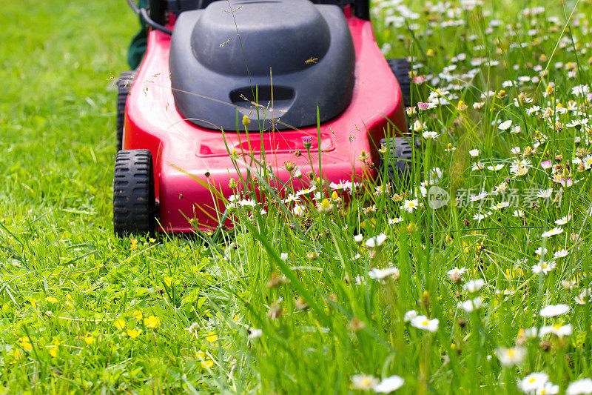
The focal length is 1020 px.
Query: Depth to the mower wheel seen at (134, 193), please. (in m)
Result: 1.534 m
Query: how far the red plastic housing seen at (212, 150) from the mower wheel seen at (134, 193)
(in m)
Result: 0.140 m
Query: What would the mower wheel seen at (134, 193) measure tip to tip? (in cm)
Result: 12.5 cm
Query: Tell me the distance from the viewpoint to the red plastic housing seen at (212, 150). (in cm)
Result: 158.3 cm
